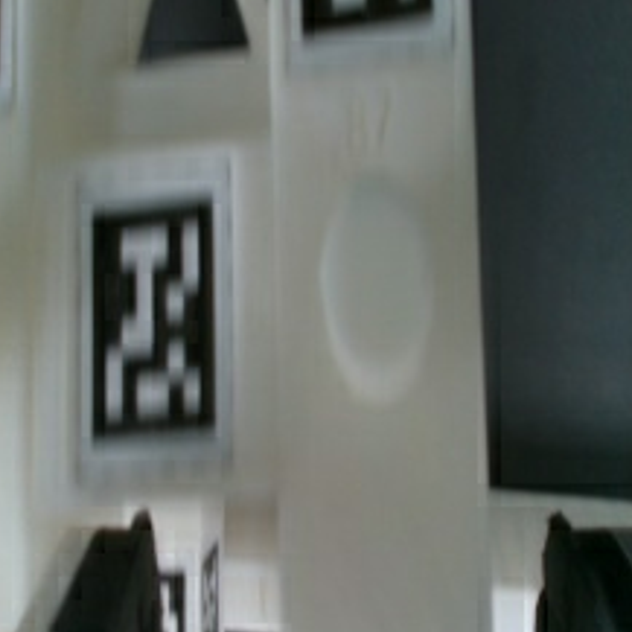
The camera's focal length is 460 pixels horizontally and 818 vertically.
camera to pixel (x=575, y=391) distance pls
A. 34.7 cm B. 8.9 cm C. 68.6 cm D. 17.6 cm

D

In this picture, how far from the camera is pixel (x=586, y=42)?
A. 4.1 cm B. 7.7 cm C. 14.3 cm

C

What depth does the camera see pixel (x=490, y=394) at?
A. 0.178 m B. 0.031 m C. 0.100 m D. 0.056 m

A

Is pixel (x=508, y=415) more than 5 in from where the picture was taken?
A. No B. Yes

B

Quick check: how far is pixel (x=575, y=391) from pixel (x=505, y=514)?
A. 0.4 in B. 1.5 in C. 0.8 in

B

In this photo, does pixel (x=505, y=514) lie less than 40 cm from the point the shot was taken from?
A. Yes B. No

A

